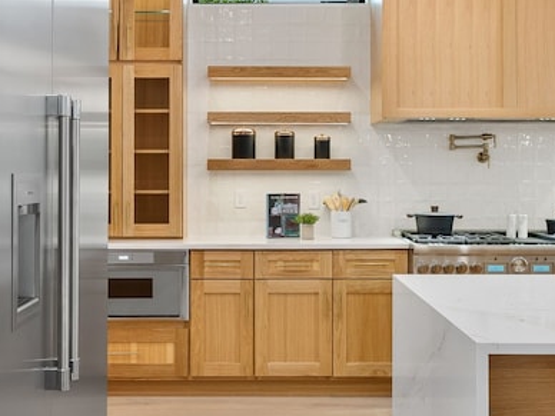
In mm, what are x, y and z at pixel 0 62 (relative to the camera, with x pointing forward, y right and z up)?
(1708, -606, 319)

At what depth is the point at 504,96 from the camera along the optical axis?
4.49 m

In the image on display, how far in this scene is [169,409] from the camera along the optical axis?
4.25 m

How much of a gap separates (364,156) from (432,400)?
9.74 feet

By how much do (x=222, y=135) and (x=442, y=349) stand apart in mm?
3163

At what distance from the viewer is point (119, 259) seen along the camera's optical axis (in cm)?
439

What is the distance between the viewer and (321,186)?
5066mm

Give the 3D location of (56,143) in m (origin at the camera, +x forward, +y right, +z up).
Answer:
(2.10, -0.59, 0.17)

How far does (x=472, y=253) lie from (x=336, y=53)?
156 centimetres

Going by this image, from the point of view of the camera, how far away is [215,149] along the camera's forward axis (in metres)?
5.03

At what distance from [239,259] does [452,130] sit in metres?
1.65

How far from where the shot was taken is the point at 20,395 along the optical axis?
74.3 inches

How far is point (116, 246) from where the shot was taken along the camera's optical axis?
4.43m

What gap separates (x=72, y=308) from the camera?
2134 millimetres

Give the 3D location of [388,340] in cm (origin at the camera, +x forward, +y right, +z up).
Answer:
(448, 63, -75)

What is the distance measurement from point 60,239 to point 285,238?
9.10ft

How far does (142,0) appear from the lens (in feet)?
15.3

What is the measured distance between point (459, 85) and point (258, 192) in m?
1.44
